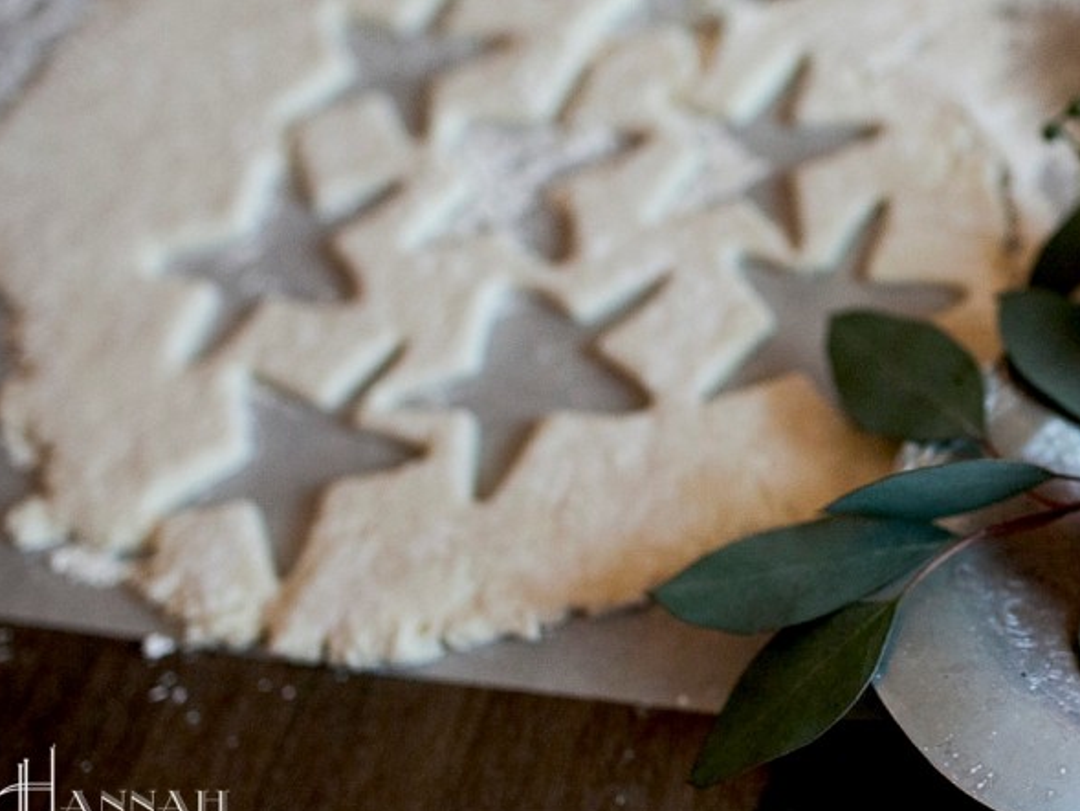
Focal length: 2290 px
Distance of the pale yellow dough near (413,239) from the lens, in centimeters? 54.0 centimeters
